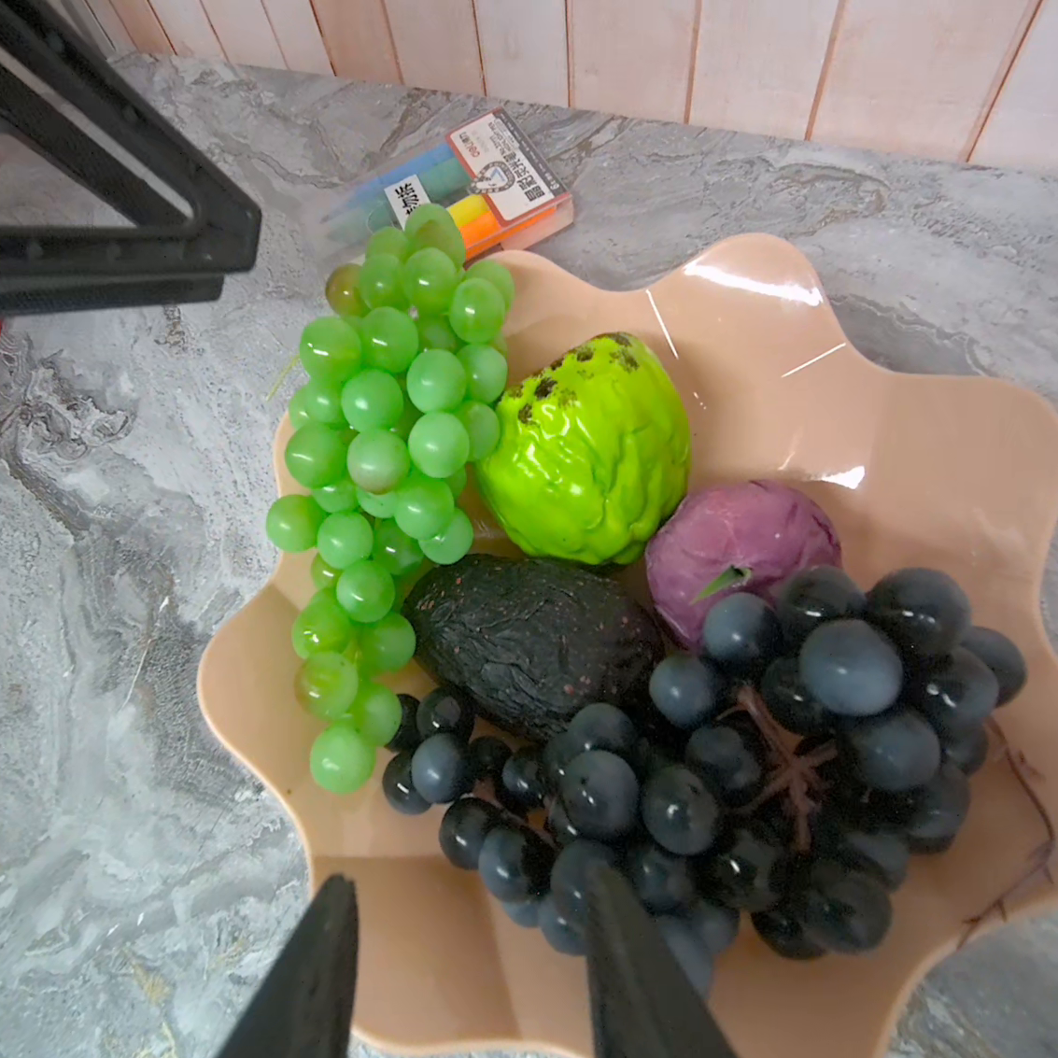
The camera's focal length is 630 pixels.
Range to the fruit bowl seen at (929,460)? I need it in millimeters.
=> 191mm
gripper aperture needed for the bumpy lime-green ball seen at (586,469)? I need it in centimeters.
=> 6.9cm
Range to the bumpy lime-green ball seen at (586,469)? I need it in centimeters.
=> 19.1cm
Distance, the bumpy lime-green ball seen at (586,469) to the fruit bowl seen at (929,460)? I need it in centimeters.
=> 10.5cm
